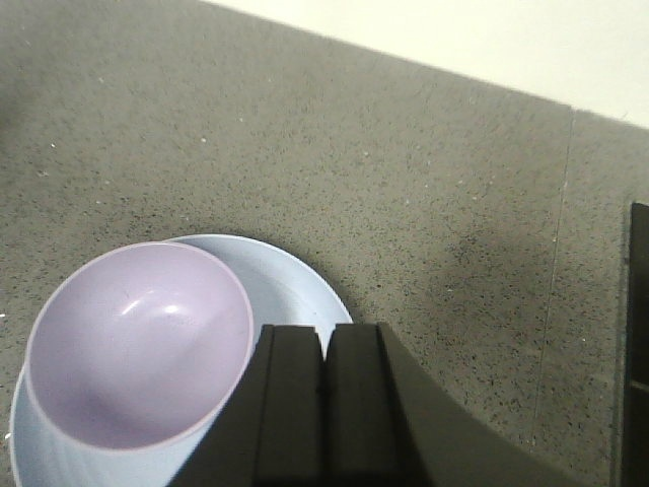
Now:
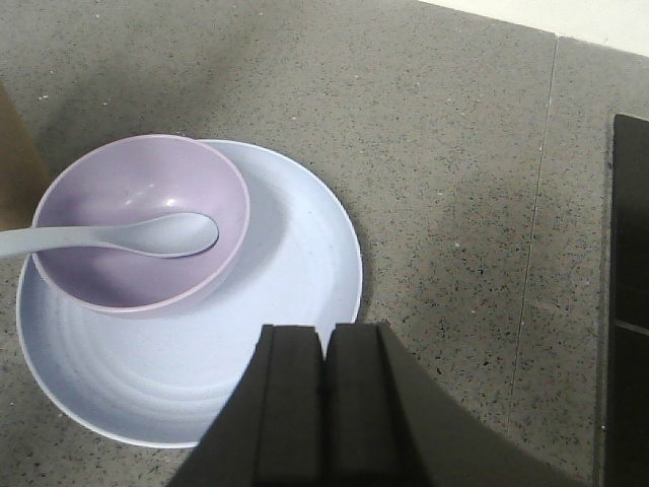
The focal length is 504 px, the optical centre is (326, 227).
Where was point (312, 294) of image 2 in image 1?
hidden
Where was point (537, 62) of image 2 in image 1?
[553, 139]
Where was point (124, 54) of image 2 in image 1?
[128, 125]
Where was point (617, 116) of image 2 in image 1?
[634, 204]
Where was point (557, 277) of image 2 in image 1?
[569, 391]
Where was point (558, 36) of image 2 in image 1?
[575, 109]
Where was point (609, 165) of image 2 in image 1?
[626, 261]
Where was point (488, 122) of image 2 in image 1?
[500, 208]
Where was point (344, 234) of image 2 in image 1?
hidden
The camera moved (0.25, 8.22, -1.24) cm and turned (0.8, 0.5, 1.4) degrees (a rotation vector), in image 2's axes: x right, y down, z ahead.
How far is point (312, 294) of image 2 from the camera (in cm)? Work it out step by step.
In image 1: hidden, so can't triangulate
Depth by eye ≈ 35.5 cm
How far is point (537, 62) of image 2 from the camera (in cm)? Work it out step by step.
In image 1: (553, 139)
Lens distortion: small
With the camera's turn undone = (553, 139) rotated by (-0.8, -0.5, -1.4) degrees = (545, 141)
Parallax in y = 141 - 62 = 79 px
Pixels from centre = 141 - 227 = -86 px
Depth = (focal length · move down - pixels from centre · move ahead) / parallax = (504 · 8.22 - (-86) · (-1.24)) / 79 = (4142.88 - 106.64) / 79 = 4036.24 / 79 = 51.1 cm
